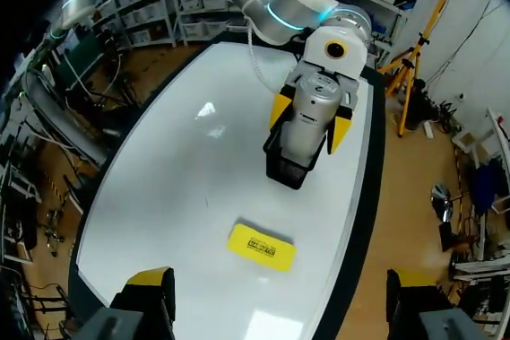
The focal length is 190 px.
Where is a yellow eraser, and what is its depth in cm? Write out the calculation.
Location: (249, 243)
Opposite edges: (230, 235), (292, 261)
Size in pixels = √((292 − 230)² + (261 − 235)²) = 67 px
True size ≈ 11.0 cm
Depth = focal length × true size ÷ size in pixels = 190 × 11.0 ÷ 67 = 31.2 cm
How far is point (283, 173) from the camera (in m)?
0.33
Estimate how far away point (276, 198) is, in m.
0.35
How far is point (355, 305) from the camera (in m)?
0.99
